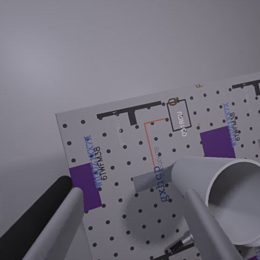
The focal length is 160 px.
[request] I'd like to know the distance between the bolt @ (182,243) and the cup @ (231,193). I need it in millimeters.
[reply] about 118 mm
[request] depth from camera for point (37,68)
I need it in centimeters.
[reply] about 85.5 cm
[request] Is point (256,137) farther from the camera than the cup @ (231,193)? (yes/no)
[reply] yes
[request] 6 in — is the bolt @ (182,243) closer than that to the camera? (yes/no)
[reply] no
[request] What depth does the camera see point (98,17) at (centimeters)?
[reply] about 91.2 cm
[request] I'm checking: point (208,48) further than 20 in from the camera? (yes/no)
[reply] yes
